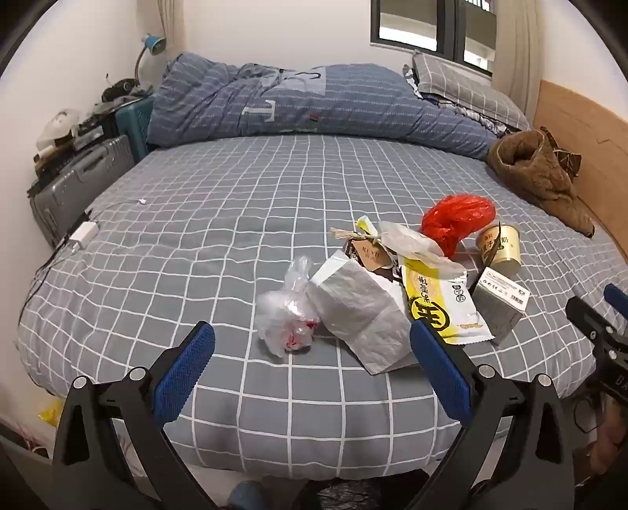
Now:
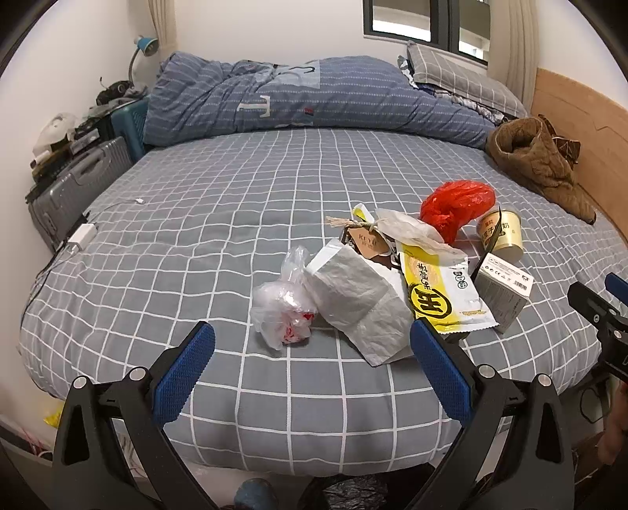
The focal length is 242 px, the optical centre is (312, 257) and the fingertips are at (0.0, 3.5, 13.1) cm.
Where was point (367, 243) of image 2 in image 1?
[370, 256]
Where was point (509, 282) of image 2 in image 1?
[505, 296]
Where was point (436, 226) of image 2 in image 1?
[436, 239]
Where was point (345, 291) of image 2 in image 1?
[349, 303]
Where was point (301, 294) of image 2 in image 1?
[304, 303]
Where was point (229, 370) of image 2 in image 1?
[231, 375]
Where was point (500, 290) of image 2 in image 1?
[496, 303]
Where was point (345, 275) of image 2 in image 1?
[349, 287]
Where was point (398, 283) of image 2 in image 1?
[399, 295]
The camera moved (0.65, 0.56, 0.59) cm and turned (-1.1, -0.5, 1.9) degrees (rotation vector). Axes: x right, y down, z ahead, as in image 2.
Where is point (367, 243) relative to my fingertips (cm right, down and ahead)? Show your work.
Match in image 1: (370, 256)
Lens distortion: small
Without the rotation = (370, 256) rotated by (1.1, 0.5, -1.9) degrees = (372, 249)
Shift in y = 249 - 243 = 6 px, too small to triangulate
Depth ~ 22.6 cm
Right of the camera ~ 5.3 cm
Down from the camera ~ -1.3 cm
Offset = (right, down, depth) - fingertips = (5.3, -1.3, 22.6) - (0.0, 3.5, 13.1) = (5.3, -4.8, 9.5) cm
Would closing now pinch that exact spot? no
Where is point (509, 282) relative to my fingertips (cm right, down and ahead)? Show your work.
Match in image 1: (505, 296)
Lens distortion: too large to triangulate
Depth ~ 19.1 cm
Right of the camera ~ 20.8 cm
Down from the camera ~ 2.6 cm
Offset = (right, down, depth) - fingertips = (20.8, 2.6, 19.1) - (0.0, 3.5, 13.1) = (20.8, -0.9, 6.0) cm
Would closing now pinch that exact spot? no
